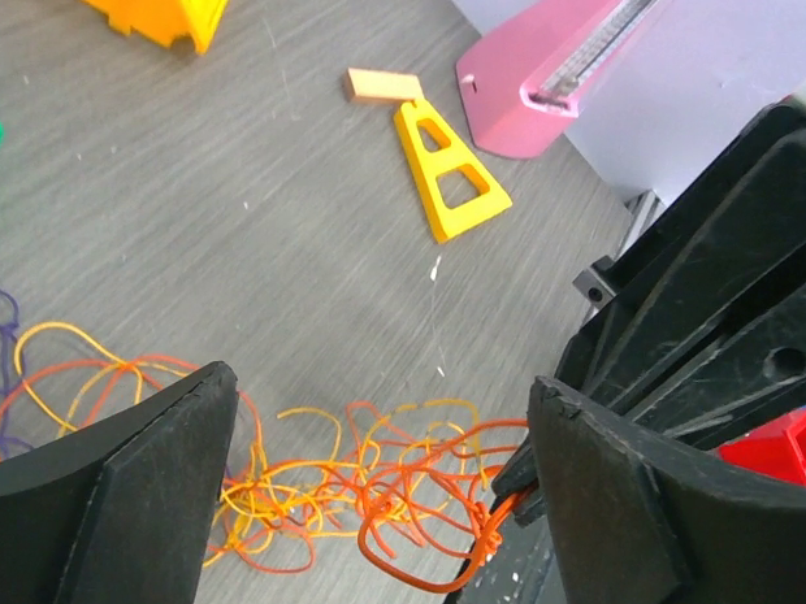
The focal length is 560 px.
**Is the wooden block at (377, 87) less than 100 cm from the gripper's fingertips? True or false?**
True.

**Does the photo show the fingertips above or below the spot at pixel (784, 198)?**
Below.

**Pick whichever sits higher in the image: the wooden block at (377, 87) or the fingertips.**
The wooden block at (377, 87).

